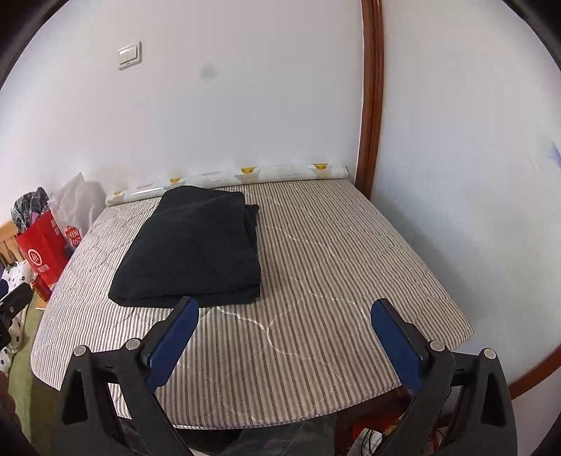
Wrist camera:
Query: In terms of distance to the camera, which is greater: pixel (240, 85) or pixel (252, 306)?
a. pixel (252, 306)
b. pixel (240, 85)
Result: b.
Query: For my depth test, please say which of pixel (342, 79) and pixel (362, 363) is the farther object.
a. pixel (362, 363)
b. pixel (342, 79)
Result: b.
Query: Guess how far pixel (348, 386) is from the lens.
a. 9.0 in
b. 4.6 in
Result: a.
